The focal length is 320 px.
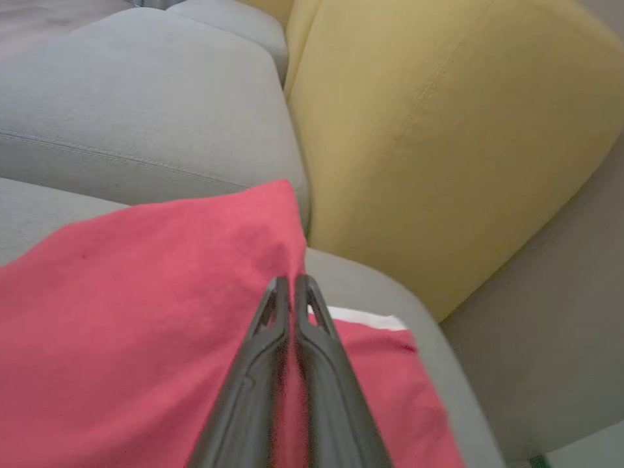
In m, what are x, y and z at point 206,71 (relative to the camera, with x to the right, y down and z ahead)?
(-0.255, -0.391, 0.780)

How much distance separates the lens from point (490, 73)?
0.365m

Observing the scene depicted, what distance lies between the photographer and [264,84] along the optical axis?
3.156 feet

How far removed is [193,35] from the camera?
3.396 ft

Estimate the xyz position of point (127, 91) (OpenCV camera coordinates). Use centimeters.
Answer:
(-30.6, -23.8, 52.4)

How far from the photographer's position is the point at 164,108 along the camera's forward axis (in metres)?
0.530

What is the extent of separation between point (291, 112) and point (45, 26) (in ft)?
5.472

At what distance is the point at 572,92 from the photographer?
1.259 feet

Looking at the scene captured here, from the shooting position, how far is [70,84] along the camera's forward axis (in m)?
0.475

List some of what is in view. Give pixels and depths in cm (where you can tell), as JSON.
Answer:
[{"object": "yellow backrest", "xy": [443, 129], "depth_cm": 38.9}, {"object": "garment", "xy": [99, 325]}]

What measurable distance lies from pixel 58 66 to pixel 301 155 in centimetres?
44.6

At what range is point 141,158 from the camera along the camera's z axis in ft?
1.422

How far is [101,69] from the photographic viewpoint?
551 millimetres

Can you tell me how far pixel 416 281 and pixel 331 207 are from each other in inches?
7.65

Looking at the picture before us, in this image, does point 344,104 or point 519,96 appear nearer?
point 519,96

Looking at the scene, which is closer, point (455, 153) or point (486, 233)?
point (455, 153)

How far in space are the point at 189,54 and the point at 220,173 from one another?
1.781 ft

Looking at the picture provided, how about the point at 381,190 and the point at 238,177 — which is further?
the point at 238,177
